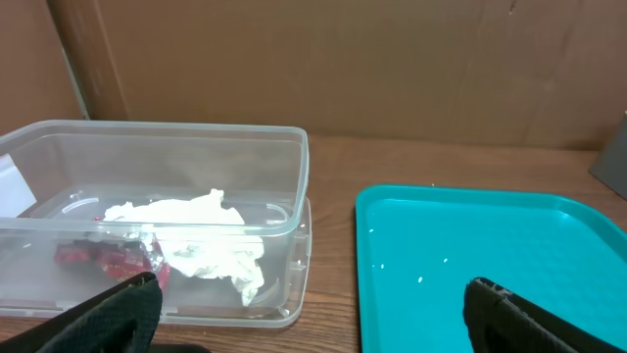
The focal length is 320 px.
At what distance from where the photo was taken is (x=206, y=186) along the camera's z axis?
408 millimetres

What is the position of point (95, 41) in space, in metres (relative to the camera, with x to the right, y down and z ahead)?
(-0.403, -0.250, 0.580)

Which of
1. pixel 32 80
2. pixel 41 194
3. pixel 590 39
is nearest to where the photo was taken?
pixel 41 194

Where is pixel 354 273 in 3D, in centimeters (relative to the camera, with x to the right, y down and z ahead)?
(4.0, 9.5, 31.9)

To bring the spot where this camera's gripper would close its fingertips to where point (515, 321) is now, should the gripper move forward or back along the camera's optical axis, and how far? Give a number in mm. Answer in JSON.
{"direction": "back", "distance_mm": 23}

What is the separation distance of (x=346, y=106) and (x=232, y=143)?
0.284 meters

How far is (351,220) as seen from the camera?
1.285 feet

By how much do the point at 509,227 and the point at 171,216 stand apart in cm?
39.1

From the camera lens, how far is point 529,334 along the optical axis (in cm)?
6.8

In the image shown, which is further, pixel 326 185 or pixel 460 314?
pixel 326 185

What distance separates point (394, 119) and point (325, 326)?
42.6 cm

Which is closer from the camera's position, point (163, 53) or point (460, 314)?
point (460, 314)

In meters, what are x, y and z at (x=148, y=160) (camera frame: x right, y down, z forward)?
(-0.203, -0.021, 0.386)

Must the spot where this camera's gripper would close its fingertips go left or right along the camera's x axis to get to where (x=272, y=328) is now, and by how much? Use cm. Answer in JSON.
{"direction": "left", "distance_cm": 3.4}

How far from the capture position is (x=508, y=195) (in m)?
0.418

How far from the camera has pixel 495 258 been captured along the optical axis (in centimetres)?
33.6

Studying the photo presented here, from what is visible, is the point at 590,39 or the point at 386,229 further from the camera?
the point at 590,39

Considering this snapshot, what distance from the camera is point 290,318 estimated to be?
0.855 feet

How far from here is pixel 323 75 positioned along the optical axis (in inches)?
22.27

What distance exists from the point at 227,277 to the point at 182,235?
88 millimetres

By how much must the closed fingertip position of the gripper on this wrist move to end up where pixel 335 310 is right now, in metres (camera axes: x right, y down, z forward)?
(0.019, 0.083, 0.185)

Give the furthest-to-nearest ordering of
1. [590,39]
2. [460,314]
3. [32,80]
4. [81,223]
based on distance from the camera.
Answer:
[32,80] → [590,39] → [460,314] → [81,223]

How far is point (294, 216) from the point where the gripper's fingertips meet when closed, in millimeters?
132

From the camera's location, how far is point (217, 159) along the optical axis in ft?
1.258

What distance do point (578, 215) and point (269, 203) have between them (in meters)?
0.390

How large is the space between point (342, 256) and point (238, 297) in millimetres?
117

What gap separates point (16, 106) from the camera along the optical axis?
1.779ft
